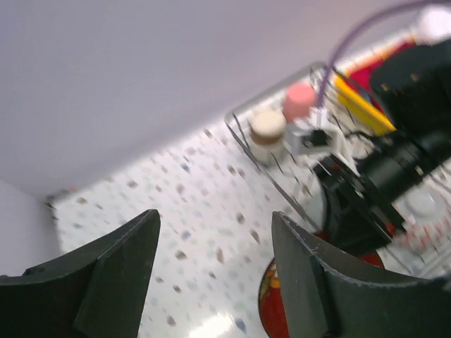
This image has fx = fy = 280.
Q1. Left/right offset of the pink cup with respect to the end effector?
A1. right by 14.1 centimeters

Q2. how far till the fingertips are even with the pink cup
A2. 35.7 centimeters

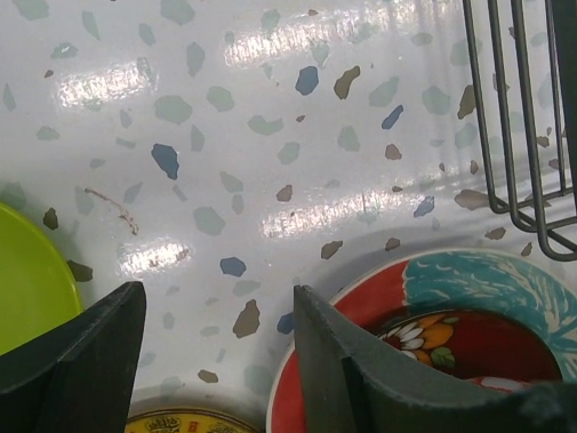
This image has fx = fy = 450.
Q3. Left/right offset of the patterned bowl seen at (467,280) with respect to the end effector?
A3. right by 14.3 centimeters

Q4. how far till the fingertips are even with the patterned bowl seen at (467,280)
A4. 6.6 centimeters

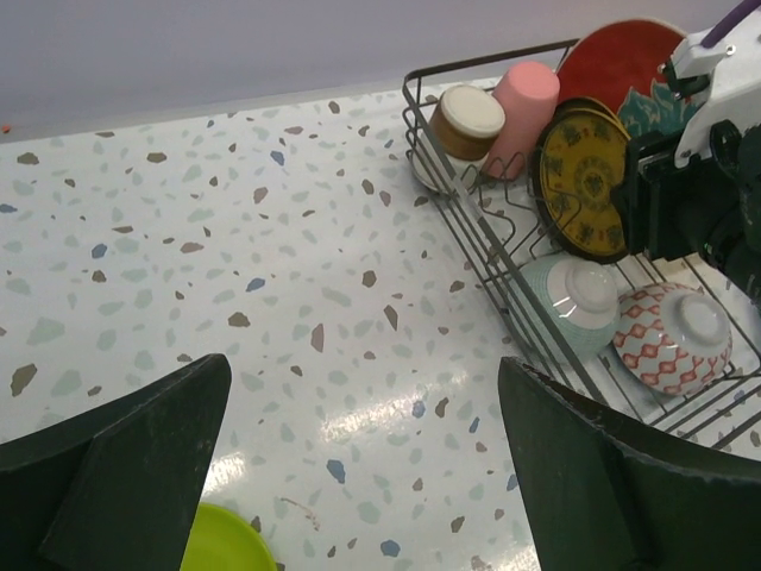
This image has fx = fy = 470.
Q5. Left/right offset of the lime-green plate seen at (222,544) with respect to the end effector?
A5. left by 11.6 centimeters

Q6. how far till the fingertips are even with the patterned bowl seen at (672,339)
A6. 16.4 centimeters

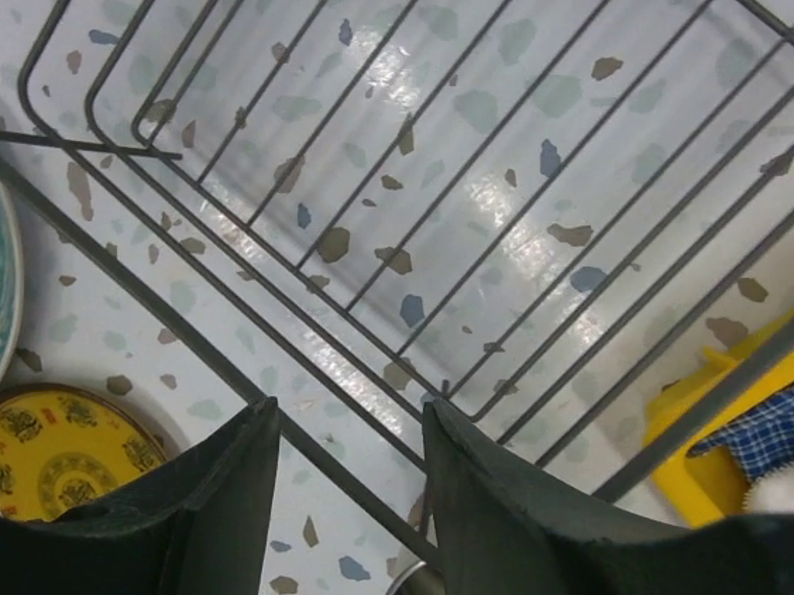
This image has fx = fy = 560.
Q7. Left/right offset of the blue fish cloth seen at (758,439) with respect to the end effector?
A7. right by 16.1 centimeters

Q8. how far till the fingertips are even with the blue fish cloth
A8. 2.8 centimeters

